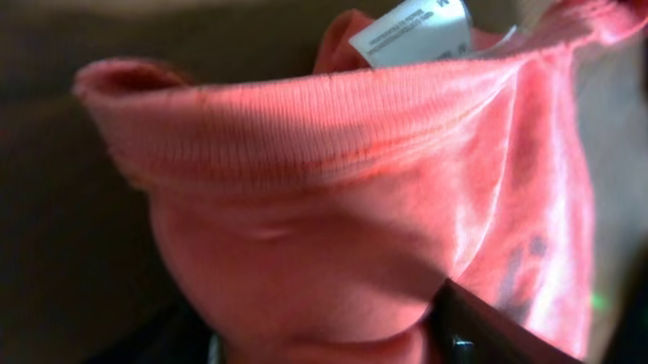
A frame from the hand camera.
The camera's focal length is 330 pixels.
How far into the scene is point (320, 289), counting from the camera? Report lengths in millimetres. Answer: It's roughly 75 mm from the lens.
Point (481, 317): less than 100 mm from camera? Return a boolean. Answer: true
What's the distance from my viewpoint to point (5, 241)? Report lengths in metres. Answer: The depth is 0.075 m.
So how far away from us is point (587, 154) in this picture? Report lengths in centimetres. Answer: I'd say 24.1 cm.
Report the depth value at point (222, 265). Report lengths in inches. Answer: Estimated at 2.8 in.
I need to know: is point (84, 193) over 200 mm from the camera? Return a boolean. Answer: false
